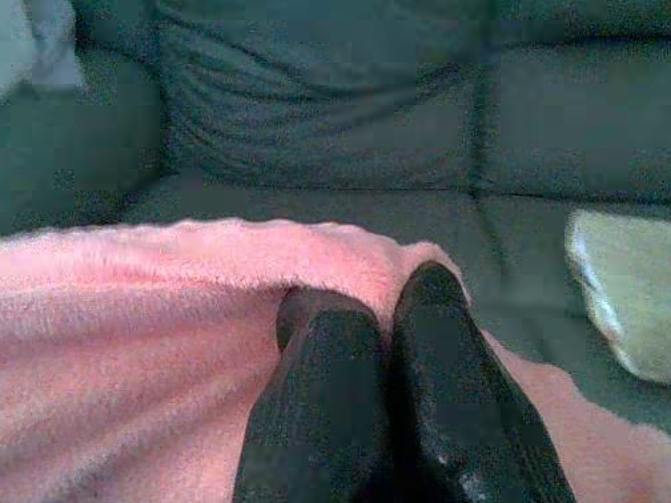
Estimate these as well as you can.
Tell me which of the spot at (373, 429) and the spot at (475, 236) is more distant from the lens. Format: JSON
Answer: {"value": "spot at (475, 236)"}
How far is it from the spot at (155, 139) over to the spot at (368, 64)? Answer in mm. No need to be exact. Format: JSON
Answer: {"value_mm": 356}
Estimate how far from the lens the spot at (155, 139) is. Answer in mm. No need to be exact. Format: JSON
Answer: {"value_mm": 851}
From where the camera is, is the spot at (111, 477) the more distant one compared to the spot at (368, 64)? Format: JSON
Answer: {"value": false}
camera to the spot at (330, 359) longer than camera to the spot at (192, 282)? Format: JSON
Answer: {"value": false}
